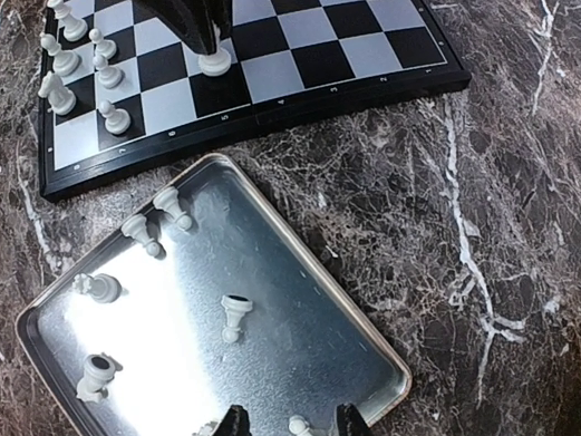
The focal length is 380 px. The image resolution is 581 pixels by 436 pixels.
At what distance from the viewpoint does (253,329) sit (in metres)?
0.196

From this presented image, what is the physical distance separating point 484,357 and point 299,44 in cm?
21.8

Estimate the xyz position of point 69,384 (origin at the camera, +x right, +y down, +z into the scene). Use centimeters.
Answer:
(-13.1, 9.8, 18.6)

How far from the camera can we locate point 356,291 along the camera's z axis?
0.659 feet

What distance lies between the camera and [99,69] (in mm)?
204

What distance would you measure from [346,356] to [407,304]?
0.143 feet

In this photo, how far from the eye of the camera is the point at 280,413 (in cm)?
18.4

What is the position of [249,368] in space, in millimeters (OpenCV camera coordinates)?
(-22, 79, 190)

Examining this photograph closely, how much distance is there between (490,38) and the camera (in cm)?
24.5

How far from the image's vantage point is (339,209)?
0.213 metres

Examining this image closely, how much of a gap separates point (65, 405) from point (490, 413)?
0.807ft

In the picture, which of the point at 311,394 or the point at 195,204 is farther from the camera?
the point at 195,204

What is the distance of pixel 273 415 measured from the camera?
0.184 metres

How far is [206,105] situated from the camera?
21.3 cm

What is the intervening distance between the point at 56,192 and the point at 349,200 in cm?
17.6

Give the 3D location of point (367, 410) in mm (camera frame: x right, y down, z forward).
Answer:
(41, 101, 180)

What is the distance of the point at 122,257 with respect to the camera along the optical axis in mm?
206

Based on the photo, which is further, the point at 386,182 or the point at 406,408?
the point at 386,182

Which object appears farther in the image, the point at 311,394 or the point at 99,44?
the point at 99,44

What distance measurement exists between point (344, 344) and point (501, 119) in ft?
0.586

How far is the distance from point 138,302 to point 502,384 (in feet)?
0.705
